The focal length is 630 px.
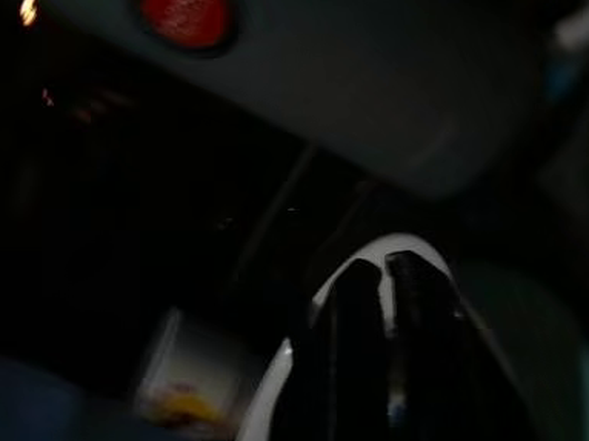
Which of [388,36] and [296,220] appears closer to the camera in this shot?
[388,36]

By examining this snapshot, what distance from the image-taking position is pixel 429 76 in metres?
0.276

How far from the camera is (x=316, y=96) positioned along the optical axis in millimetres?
281

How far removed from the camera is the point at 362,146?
30.0cm

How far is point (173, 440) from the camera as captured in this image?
45.5 centimetres

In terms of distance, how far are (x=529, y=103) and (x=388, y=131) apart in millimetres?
73

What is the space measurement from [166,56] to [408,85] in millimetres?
108

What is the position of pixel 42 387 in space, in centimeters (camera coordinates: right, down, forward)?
(-17.8, 11.8, 45.9)

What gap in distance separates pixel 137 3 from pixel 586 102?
8.33 inches

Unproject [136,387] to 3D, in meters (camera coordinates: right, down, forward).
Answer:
(-0.122, 0.129, 0.499)

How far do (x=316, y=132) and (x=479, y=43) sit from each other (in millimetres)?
87

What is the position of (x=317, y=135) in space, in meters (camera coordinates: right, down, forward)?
(0.011, -0.041, 0.303)

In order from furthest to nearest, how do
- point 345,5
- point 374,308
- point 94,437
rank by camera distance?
point 94,437 > point 345,5 > point 374,308

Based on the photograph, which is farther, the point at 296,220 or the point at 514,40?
the point at 296,220

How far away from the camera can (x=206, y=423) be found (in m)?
0.438

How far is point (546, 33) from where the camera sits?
0.307 metres

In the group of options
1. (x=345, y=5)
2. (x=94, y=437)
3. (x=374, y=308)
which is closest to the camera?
(x=374, y=308)

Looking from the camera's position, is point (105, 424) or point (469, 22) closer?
point (469, 22)

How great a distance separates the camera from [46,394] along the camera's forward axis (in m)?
0.456

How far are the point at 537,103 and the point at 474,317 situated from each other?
24.7 centimetres

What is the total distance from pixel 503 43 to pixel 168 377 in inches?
11.75

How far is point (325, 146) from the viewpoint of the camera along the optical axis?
0.312 meters

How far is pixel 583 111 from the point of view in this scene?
293mm
